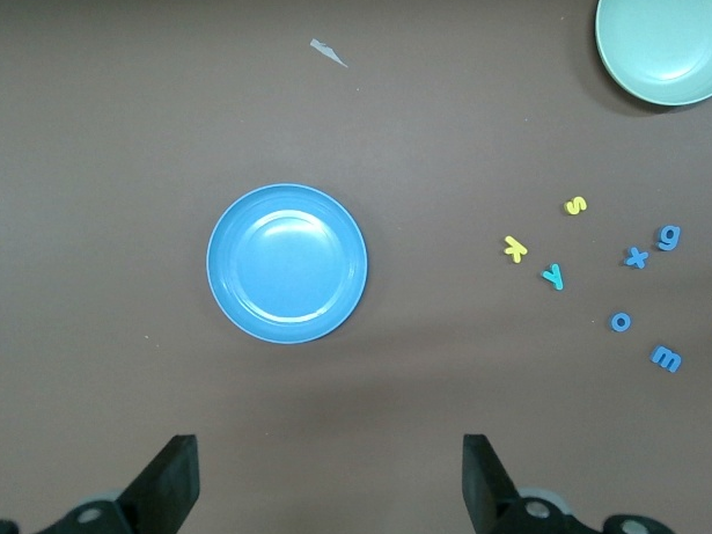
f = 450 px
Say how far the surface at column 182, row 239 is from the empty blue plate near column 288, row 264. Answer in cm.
14.0 cm.
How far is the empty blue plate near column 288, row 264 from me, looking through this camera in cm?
56.9 cm.
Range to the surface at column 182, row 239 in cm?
57.3 cm.
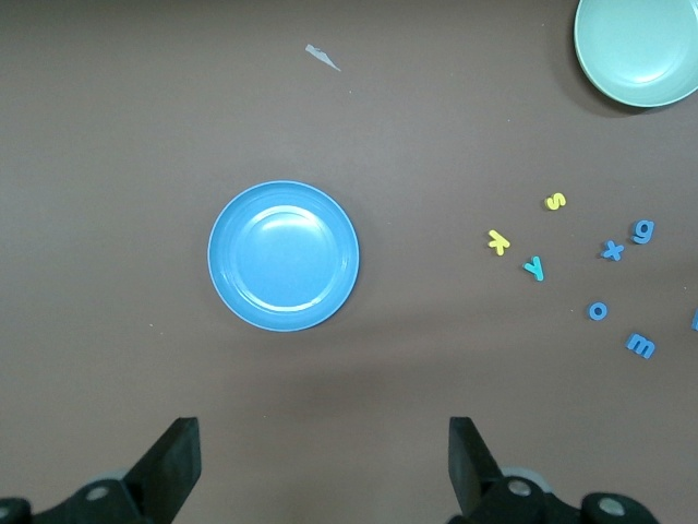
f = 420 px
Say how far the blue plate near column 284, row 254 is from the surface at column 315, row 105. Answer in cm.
20.3 cm.
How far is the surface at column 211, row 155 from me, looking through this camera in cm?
56.3 cm.
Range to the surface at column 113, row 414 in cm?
59.0 cm.
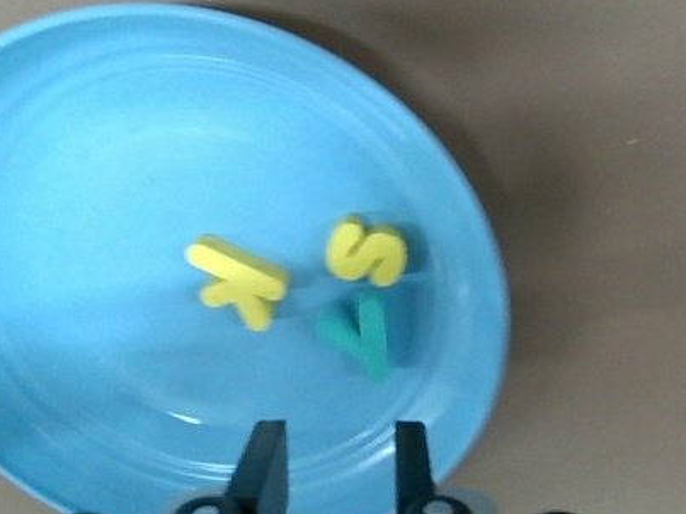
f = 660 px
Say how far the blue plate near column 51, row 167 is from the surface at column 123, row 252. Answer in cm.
3.4 cm.
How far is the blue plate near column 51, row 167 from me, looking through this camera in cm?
20.8 cm.
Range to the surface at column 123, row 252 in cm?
22.0 cm.
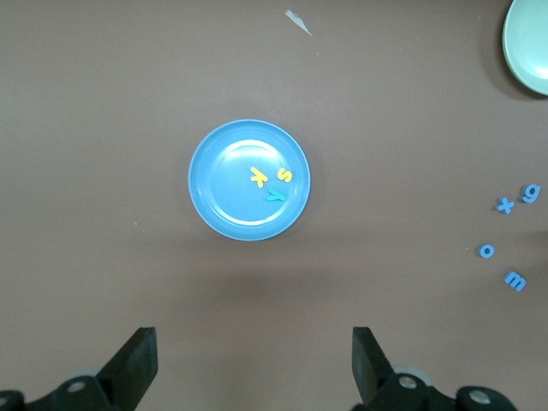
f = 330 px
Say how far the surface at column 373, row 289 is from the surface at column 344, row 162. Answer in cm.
23.5 cm.
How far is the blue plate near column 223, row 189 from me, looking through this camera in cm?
55.5 cm.
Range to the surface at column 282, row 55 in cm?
53.6 cm.
